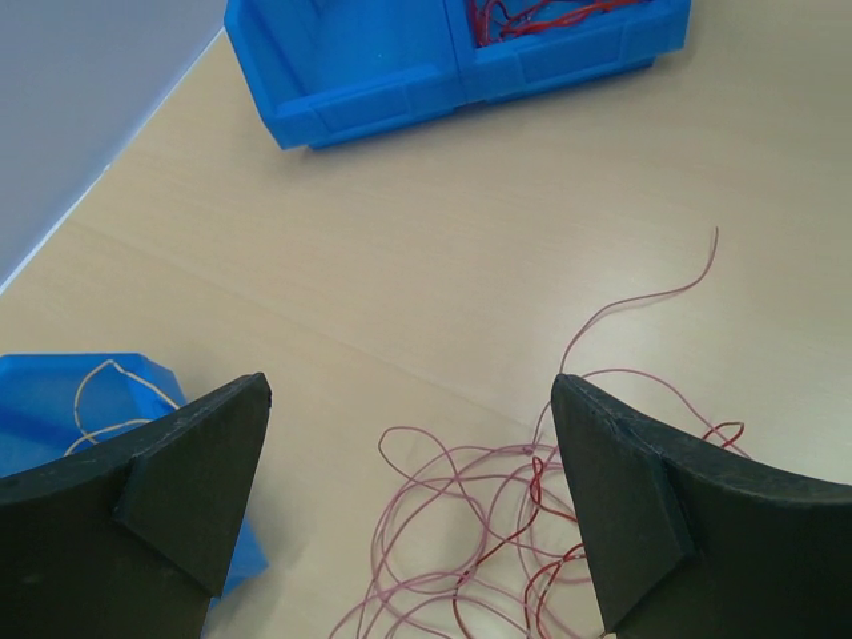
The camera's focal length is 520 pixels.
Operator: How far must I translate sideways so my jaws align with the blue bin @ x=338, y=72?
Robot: Left 3.0 in
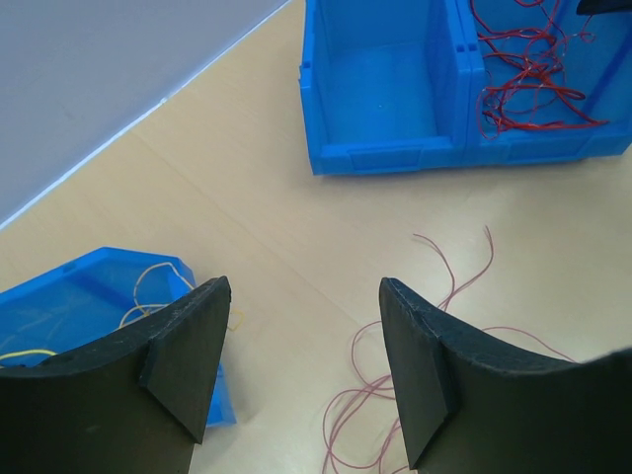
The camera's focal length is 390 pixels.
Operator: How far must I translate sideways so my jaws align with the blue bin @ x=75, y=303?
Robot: Left 7.9 in
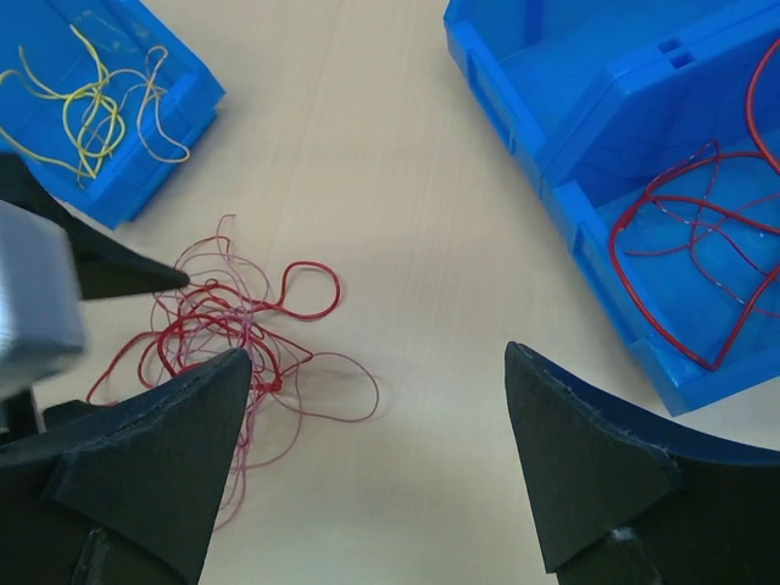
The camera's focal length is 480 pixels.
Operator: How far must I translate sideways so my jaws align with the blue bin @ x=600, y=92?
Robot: Right 4.4 in
